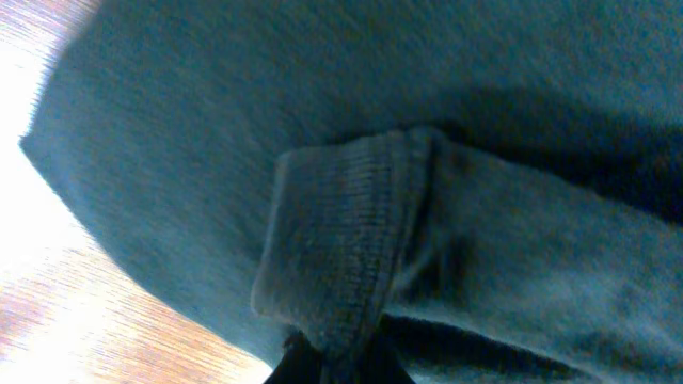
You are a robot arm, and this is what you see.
Determine how far the end effector tips are from the wrinkled cloth @ (197, 86). Reply in plain English. -> 8.6 centimeters from the fingertips.
